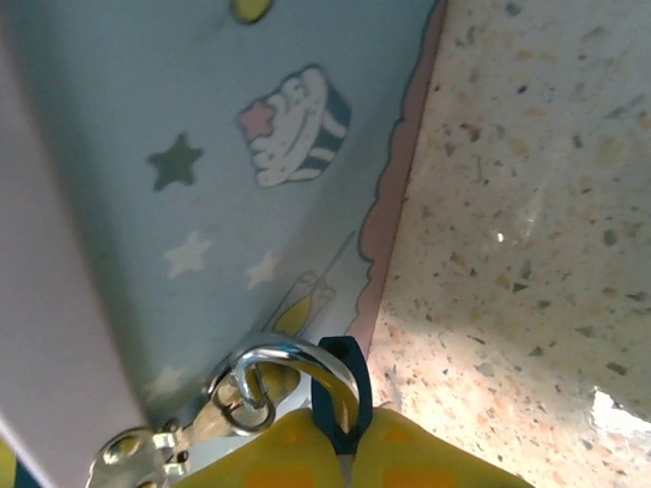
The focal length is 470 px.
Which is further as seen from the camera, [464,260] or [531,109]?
[464,260]

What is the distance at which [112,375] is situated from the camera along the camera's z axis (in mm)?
64

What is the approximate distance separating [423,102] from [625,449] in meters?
0.07

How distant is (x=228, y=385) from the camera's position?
0.264 ft

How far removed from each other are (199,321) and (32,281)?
2.4 cm

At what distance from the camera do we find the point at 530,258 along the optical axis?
78 mm

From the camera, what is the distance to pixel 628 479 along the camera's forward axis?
0.258 feet

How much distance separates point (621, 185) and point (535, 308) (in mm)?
27

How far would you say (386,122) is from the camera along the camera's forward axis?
0.239ft

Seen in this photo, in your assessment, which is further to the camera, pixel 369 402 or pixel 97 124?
pixel 369 402

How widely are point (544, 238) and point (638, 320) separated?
0.02 metres

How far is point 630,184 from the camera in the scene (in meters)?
0.06

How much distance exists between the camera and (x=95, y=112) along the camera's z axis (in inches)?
1.74

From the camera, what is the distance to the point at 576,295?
7.4cm

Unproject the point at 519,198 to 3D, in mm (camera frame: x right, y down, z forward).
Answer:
(31, -7, 75)

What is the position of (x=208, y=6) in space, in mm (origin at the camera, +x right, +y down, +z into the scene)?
(-11, -22, 44)

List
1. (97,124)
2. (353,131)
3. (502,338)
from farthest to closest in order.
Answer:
1. (502,338)
2. (353,131)
3. (97,124)

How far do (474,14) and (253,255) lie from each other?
0.158 feet

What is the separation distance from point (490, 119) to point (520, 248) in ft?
0.07

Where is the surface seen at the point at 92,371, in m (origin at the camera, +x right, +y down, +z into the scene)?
(-0.030, 0.017, 0.061)

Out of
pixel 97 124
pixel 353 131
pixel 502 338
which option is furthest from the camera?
pixel 502 338

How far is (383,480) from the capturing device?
0.07 meters

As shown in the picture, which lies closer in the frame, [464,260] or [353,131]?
[353,131]
